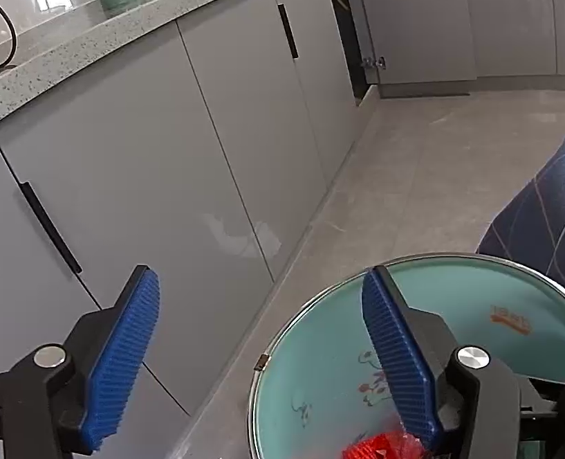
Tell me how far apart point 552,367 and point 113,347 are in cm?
28.9

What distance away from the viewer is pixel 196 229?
0.791 metres

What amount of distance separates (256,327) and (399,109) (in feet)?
4.105

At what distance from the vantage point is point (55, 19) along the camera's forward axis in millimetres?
1005

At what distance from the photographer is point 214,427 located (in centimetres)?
86.5

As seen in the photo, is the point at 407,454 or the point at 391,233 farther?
the point at 391,233

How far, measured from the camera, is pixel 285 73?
104.5 centimetres

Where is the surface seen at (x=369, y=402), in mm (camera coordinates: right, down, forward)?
(86, 172, 391)

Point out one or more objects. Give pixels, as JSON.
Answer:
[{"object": "teal trash bin", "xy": [452, 323]}]

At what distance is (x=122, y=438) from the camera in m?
0.656

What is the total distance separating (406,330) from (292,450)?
9.16 inches

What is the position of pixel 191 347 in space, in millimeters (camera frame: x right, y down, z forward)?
(-176, 236, 812)

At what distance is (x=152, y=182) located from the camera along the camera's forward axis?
0.673 meters

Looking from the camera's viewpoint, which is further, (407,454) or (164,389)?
(164,389)

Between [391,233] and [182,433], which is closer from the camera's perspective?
[182,433]

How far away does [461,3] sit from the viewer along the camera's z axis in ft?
4.869

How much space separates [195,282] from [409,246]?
64.7 centimetres

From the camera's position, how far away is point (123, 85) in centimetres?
58.8
